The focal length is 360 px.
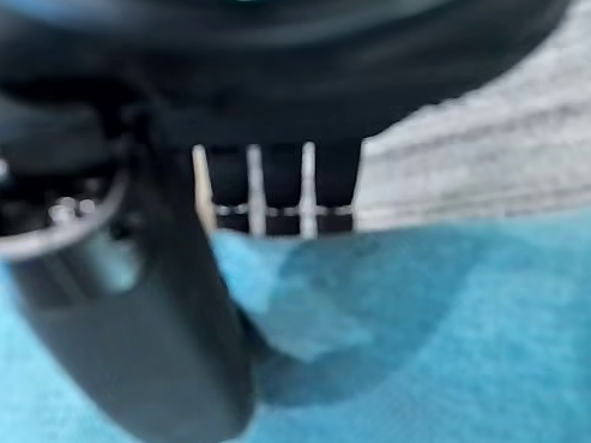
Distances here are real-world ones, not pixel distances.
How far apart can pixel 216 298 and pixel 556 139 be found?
1.017 ft

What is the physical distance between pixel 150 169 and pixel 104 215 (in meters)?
0.011

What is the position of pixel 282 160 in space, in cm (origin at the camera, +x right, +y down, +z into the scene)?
(-0.5, -2.1, 12.4)

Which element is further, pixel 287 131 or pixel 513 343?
pixel 513 343

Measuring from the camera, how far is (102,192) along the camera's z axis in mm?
59

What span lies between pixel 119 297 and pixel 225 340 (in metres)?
0.031

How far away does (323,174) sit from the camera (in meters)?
0.126

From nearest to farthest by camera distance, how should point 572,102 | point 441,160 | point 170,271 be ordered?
point 170,271, point 572,102, point 441,160

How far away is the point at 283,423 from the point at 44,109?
0.097 metres

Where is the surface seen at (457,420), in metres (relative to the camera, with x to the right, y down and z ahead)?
(0.049, 0.060, 0.114)

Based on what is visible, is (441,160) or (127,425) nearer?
(127,425)

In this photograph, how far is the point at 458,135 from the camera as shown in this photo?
1.102 feet

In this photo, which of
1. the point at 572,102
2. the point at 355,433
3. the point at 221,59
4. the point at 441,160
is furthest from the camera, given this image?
the point at 441,160

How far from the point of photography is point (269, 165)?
0.125m

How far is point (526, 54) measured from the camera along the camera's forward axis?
2.45 inches

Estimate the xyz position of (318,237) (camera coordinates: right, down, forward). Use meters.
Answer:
(0.008, 0.005, 0.126)

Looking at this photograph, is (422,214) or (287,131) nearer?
(287,131)

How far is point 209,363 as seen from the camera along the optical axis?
3.20 inches

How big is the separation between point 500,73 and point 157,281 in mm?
71

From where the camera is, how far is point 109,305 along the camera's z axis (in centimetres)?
6.1

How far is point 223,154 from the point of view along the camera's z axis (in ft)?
0.366

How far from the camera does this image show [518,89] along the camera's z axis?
0.311m
